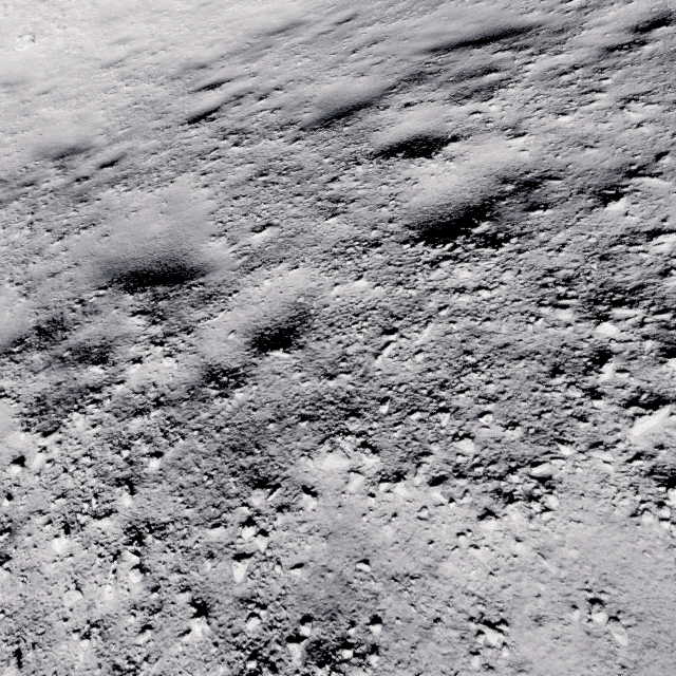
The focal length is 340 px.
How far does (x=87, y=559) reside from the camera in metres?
1.60

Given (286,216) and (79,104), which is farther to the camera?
(79,104)

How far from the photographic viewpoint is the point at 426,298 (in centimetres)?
195

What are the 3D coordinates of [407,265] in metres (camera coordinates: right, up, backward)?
(0.44, 0.46, -2.13)

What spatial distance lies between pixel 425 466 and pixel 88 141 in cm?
659

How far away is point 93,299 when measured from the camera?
8.96 feet

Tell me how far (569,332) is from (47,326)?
3569mm

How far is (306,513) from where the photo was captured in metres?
1.46

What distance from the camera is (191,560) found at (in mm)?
1475

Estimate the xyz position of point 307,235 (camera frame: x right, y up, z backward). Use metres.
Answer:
(-0.23, 0.77, -2.54)

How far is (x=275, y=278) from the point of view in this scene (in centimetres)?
235

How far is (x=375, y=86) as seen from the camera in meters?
3.65

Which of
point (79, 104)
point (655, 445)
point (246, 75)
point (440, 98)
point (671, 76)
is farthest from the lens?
point (79, 104)

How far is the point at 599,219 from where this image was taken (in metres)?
1.91

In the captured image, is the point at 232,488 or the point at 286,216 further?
the point at 286,216

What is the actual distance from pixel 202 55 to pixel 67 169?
3.33m

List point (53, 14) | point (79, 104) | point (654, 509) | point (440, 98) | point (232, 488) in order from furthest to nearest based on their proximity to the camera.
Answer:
point (53, 14), point (79, 104), point (440, 98), point (232, 488), point (654, 509)

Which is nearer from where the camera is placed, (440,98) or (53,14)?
(440,98)

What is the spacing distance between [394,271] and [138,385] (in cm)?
175

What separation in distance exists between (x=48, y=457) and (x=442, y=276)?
2.55 m

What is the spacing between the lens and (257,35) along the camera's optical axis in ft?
19.7

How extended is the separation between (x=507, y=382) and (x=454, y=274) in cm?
74

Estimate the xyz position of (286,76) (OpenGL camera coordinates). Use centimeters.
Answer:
(-68, 349, -451)
